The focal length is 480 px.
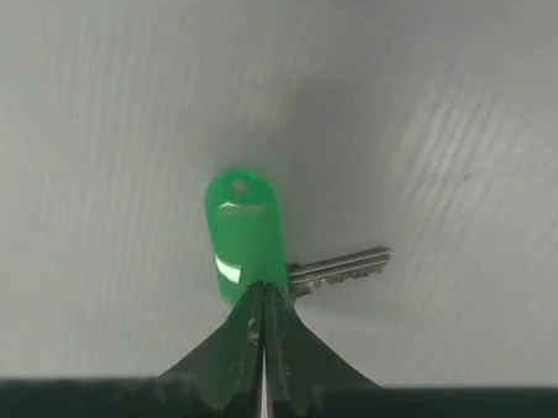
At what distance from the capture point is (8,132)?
0.499 feet

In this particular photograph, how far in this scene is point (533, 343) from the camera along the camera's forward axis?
5.94 inches

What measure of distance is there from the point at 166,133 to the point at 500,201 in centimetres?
9.9

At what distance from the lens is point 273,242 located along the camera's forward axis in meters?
0.15

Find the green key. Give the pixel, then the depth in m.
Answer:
(243, 226), 0.144 m

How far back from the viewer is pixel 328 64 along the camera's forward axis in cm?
13.3

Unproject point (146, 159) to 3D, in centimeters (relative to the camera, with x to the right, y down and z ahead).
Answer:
(-4.1, -1.5, 14.9)

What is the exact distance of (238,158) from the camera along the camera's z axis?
145 millimetres

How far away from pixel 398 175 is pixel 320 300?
0.05m

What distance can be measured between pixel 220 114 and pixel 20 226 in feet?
0.27

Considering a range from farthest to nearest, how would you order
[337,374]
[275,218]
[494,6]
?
[275,218], [494,6], [337,374]

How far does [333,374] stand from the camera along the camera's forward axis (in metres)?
0.08

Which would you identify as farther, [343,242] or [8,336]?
[8,336]

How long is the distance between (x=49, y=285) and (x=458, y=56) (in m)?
0.15

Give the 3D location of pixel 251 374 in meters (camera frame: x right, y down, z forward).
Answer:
(-0.005, 0.028, 0.080)

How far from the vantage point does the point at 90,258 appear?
6.40 inches

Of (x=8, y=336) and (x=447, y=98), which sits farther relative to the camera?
(x=8, y=336)

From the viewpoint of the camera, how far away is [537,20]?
0.405ft
